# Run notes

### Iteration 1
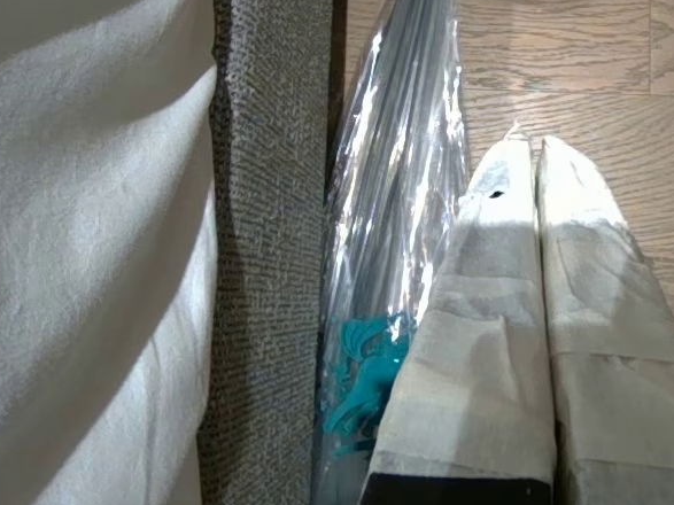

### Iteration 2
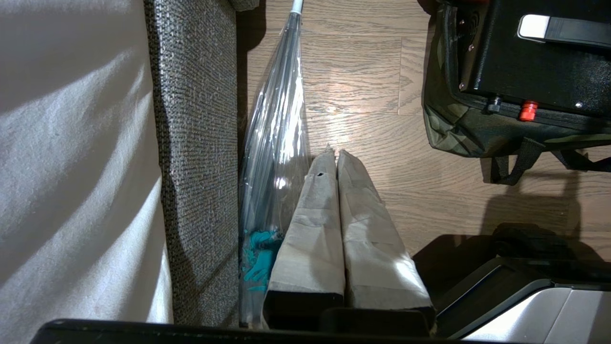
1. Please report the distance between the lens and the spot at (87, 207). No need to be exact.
It's 156 mm away.
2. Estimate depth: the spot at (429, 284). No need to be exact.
580 mm from the camera.
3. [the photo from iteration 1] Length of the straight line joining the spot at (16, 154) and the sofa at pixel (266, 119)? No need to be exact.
Best guess: 192 mm.
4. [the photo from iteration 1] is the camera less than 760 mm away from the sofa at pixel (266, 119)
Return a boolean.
true
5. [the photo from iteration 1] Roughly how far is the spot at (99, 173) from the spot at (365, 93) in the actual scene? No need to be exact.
Best guess: 403 mm.
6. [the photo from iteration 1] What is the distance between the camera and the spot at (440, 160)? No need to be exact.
590 mm, roughly.
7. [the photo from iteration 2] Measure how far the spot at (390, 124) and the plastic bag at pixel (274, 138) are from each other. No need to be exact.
About 204 mm, straight-line.
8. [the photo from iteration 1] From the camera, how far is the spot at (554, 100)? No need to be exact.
Around 613 mm.
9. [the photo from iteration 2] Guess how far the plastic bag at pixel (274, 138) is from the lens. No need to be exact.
That's 508 mm.
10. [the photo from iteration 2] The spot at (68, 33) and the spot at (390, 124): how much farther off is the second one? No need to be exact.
About 397 mm further away.
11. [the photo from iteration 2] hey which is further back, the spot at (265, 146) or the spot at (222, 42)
The spot at (265, 146) sits farther back.
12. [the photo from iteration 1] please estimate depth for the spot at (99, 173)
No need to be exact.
235 mm or so.
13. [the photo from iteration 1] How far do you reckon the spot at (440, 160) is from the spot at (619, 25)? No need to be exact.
roughly 202 mm
